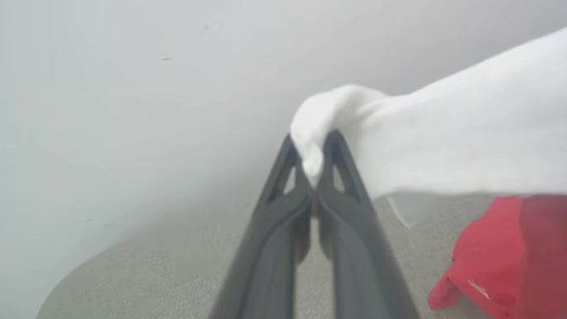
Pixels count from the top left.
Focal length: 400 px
<question>Need the farther of the spot at [183, 184] and the spot at [71, 119] from the camera.</question>
<answer>The spot at [183, 184]</answer>
<question>When you look at this photo, can you tell me which of the two, the spot at [323, 75] or the spot at [38, 256], is positioned farther away from the camera that took it?</question>
<answer>The spot at [38, 256]</answer>
<question>Which of these two is further from the camera: the spot at [223, 73], the spot at [27, 254]?</question>
<answer>The spot at [27, 254]</answer>
<question>distance from camera to the spot at [240, 178]? No need to be exact.</question>
<answer>76 cm</answer>
